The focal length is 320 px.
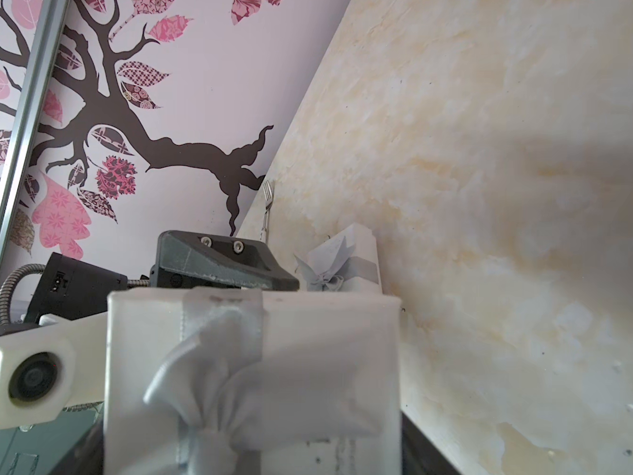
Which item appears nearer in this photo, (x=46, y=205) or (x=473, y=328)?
(x=473, y=328)

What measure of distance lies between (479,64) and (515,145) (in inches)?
3.86

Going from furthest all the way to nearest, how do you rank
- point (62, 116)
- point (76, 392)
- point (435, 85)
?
1. point (62, 116)
2. point (435, 85)
3. point (76, 392)

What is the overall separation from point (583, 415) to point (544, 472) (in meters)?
0.04

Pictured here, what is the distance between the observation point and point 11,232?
52.8 centimetres

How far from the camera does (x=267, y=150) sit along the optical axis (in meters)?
0.70

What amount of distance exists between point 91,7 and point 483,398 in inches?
27.99

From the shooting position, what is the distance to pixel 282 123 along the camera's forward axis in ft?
2.28

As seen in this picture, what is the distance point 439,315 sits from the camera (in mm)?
274

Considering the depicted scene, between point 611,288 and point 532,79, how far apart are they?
15.8cm

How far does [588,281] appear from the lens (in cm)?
21.6

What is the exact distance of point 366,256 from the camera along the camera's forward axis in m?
0.32

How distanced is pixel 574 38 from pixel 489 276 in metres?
0.17

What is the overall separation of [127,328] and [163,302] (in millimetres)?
11

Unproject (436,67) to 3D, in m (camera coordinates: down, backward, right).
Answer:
(-0.168, -0.370, 0.121)

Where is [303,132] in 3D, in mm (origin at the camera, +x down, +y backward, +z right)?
(-174, -577, -28)

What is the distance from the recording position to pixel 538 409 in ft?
0.69

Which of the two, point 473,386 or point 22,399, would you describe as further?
point 473,386

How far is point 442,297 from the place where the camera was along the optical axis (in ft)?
0.91

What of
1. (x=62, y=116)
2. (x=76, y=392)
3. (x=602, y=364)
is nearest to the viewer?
(x=76, y=392)

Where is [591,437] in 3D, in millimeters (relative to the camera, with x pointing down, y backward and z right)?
(94, -193, 134)

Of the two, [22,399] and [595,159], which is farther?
[595,159]

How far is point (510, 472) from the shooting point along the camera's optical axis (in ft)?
0.69
